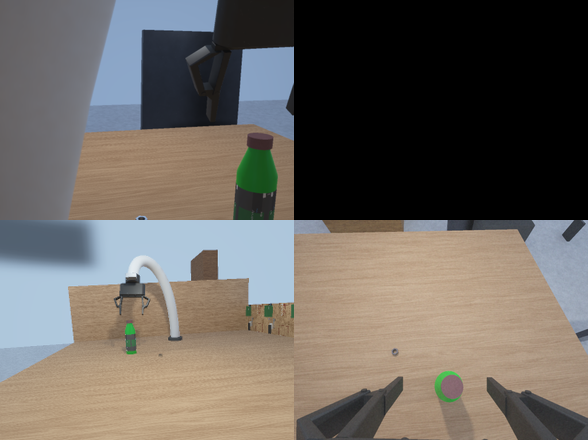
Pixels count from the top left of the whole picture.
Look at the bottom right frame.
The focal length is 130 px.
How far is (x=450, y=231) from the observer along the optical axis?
0.562 meters

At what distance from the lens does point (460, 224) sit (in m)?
1.297

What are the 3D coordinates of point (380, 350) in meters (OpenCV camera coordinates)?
(-0.165, 0.056, 0.342)

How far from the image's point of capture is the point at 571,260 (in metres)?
1.501

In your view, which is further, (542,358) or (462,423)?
(542,358)

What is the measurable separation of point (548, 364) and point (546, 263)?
1.705 metres

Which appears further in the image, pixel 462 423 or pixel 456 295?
pixel 456 295

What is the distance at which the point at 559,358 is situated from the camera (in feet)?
1.152

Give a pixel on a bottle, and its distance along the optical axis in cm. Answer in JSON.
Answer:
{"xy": [449, 386], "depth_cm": 16.9}

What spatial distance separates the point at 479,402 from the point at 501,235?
68.2 cm

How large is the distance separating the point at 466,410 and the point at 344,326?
0.401 metres

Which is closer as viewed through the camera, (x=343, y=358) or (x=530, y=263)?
(x=343, y=358)

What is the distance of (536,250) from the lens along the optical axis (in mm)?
1559

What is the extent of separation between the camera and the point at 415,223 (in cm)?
168.4

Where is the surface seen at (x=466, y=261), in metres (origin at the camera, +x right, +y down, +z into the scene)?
(0.100, -0.268, 0.492)

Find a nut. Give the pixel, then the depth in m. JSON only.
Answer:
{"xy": [393, 350], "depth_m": 0.337}

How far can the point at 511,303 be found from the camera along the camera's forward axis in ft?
1.379

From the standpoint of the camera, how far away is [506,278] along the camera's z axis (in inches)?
18.22

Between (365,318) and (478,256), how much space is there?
0.476m
